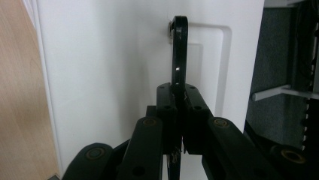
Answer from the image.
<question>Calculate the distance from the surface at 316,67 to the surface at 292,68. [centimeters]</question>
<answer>approx. 15.9 cm</answer>
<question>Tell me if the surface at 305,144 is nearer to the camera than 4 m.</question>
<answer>yes</answer>
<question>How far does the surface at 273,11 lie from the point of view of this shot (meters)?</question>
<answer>approx. 1.261 m</answer>
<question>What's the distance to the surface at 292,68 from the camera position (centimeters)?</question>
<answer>approx. 150.0 cm</answer>
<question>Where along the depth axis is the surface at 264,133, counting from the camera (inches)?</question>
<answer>approx. 59.7 in</answer>
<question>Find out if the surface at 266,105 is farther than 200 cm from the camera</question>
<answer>no</answer>
